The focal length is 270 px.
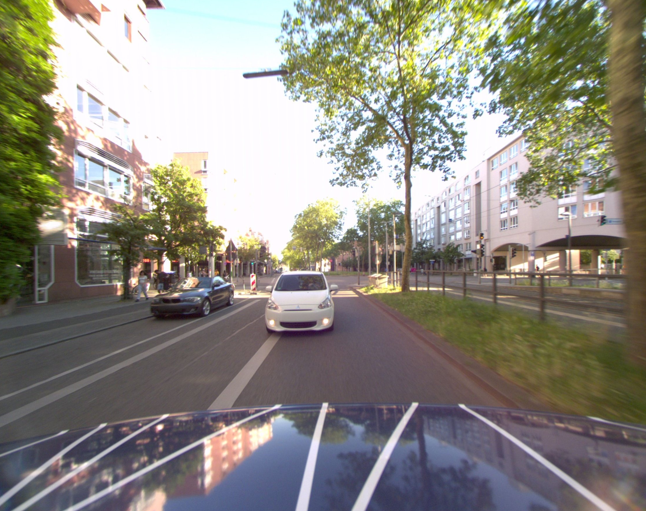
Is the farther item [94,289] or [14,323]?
[94,289]

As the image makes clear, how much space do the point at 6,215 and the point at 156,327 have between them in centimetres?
649

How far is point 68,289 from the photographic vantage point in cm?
1347

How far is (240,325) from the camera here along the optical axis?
26.2 feet

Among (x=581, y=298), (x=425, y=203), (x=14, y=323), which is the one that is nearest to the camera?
(x=14, y=323)

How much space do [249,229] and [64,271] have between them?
49.2 meters

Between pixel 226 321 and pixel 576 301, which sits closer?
pixel 226 321

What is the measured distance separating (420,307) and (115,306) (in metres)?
13.7

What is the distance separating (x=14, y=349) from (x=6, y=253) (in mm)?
6094

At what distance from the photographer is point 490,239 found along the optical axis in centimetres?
4618

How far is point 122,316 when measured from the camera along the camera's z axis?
31.5ft

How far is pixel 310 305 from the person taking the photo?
6045mm

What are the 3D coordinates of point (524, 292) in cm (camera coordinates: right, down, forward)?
(1200, 220, 1550)

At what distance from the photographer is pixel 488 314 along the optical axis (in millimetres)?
6431

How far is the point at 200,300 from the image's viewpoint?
875 centimetres

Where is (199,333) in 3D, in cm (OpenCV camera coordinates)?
(-336, 212, 715)

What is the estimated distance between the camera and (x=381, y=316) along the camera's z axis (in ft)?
28.1

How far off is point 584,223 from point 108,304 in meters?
46.9

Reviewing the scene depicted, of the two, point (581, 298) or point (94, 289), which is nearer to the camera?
point (581, 298)

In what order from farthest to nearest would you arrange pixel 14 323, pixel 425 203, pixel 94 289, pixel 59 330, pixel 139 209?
pixel 425 203 > pixel 139 209 > pixel 94 289 > pixel 14 323 > pixel 59 330

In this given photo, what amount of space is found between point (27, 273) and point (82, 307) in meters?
3.43

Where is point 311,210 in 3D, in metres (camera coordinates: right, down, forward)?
(-2.49, -10.29, 63.11)

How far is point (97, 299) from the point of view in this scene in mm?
15055
